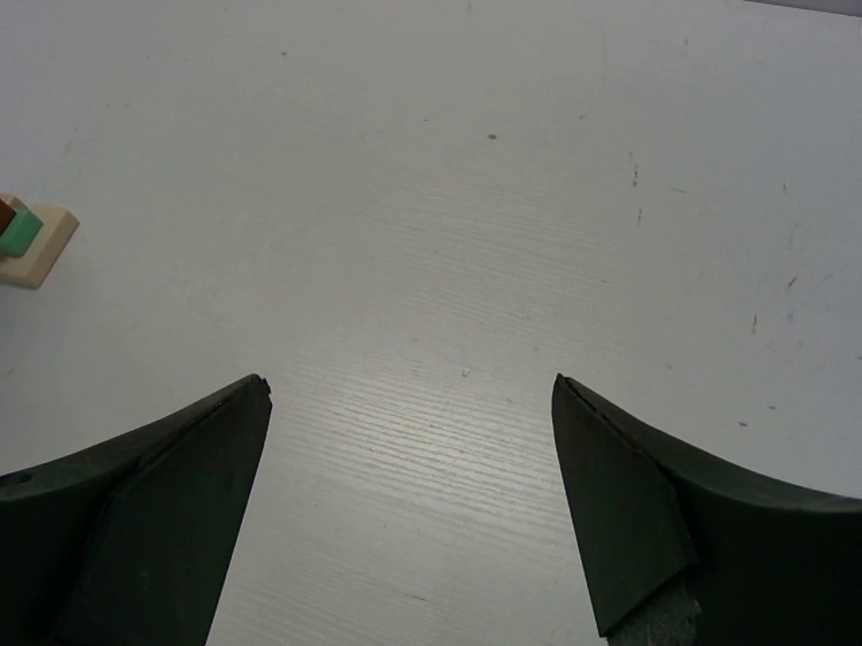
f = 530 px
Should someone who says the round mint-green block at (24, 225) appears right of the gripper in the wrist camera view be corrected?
Yes.
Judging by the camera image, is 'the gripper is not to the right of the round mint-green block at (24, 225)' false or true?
False.
